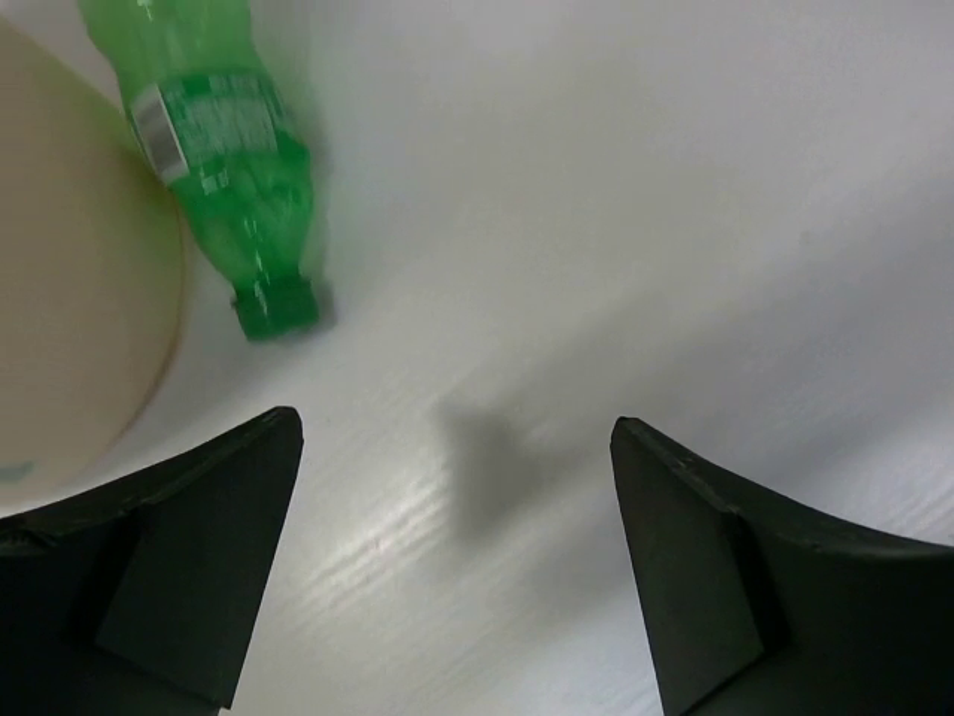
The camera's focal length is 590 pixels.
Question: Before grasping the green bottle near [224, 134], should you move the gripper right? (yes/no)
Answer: No.

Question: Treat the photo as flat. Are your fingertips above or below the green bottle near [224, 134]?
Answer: Below.

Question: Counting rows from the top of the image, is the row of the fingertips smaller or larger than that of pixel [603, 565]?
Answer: Smaller.

